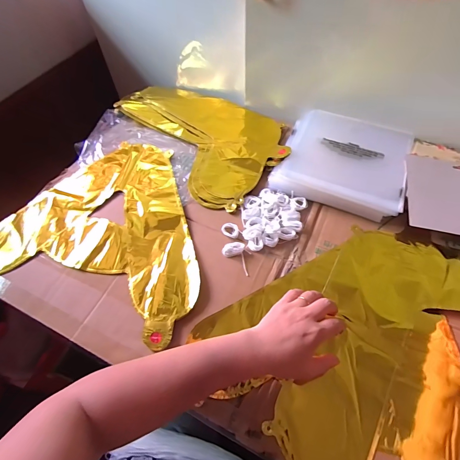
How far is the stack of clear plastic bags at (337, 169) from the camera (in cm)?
57.0
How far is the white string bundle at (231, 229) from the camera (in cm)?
51.0
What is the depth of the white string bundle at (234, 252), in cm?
48.3
